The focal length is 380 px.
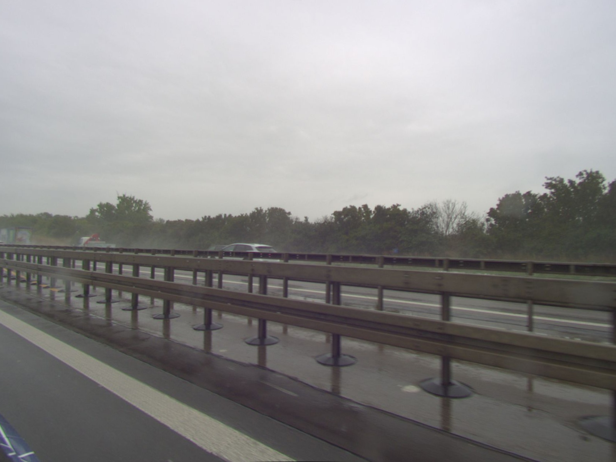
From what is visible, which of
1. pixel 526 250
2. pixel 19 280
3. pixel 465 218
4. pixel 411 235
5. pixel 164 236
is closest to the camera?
pixel 19 280

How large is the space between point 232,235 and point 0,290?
34.0 meters

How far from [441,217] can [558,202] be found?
781 centimetres

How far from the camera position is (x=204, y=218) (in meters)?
48.3

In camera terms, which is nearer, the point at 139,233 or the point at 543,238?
the point at 543,238

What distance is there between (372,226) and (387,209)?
210 centimetres

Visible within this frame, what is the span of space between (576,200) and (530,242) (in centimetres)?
361

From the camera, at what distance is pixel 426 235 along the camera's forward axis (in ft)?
96.0

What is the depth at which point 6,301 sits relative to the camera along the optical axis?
8.99 metres

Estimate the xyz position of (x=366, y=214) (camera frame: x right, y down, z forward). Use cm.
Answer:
(530, -147, 3503)

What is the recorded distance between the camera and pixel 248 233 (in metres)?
45.4

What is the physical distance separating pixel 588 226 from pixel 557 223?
166 centimetres

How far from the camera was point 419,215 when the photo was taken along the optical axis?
3072 cm

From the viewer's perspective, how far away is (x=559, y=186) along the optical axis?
79.2 feet

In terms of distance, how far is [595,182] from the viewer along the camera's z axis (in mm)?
24233

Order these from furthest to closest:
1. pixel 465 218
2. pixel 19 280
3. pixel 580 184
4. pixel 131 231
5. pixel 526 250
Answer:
pixel 131 231, pixel 465 218, pixel 526 250, pixel 580 184, pixel 19 280

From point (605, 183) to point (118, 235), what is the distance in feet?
203

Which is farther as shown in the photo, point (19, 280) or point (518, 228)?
point (518, 228)

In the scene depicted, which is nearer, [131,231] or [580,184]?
[580,184]

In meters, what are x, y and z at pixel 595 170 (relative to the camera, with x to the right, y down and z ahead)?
(17.62, -3.63, 24.00)

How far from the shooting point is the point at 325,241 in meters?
35.5

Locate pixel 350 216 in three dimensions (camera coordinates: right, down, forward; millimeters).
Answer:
(3611, -1188, 32825)

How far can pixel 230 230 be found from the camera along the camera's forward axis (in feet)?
144
